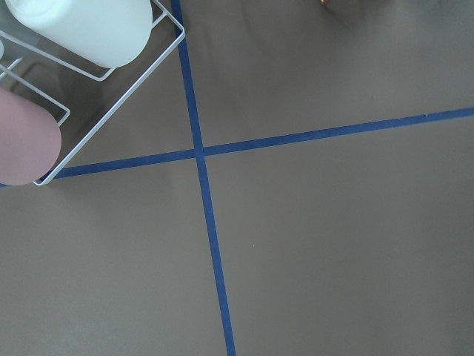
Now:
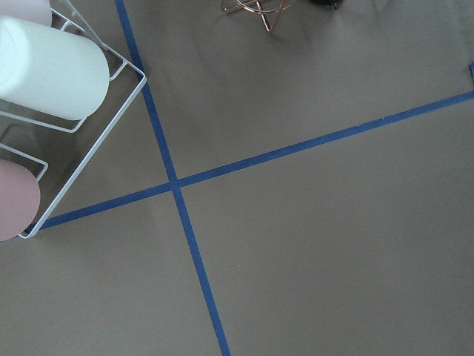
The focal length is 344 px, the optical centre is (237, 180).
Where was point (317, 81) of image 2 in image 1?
[365, 64]
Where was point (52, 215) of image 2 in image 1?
[68, 165]
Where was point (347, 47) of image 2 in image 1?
[403, 33]
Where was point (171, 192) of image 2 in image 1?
[194, 159]
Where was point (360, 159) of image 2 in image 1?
[395, 153]
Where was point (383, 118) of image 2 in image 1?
[426, 114]
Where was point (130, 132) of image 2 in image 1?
[160, 90]
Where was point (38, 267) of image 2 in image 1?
[48, 216]
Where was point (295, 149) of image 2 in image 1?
[330, 133]
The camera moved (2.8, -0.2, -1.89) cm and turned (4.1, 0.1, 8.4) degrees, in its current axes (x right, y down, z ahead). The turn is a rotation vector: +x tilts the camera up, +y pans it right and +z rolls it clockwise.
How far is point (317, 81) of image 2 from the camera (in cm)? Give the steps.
In image 1: (365, 64)
Lens distortion: small
Corrected for the turn = (365, 64) rotated by (-4.1, -0.1, -8.4) degrees = (345, 74)
Parallax in x = 345 − 317 = 28 px
Pixels from centre = 345 − 237 = 108 px
Depth = (focal length × move right − pixels from centre × move ahead) ÷ parallax = (344 × 2.8 − 108 × (-1.89)) ÷ 28 = (963.2 − (-204.12)) ÷ 28 = 1167.32 ÷ 28 = 41.7 cm
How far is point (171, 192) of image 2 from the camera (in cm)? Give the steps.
In image 1: (194, 159)
Lens distortion: small
Corrected for the turn = (194, 159) rotated by (-4.1, -0.1, -8.4) degrees = (193, 190)
Parallax in x = 193 − 171 = 22 px
Pixels from centre = 193 − 237 = -44 px
Depth = (focal length × move right − pixels from centre × move ahead) ÷ parallax = (344 × 2.8 − (-44) × (-1.89)) ÷ 22 = (963.2 − 83.16) ÷ 22 = 880.04 ÷ 22 = 40.0 cm
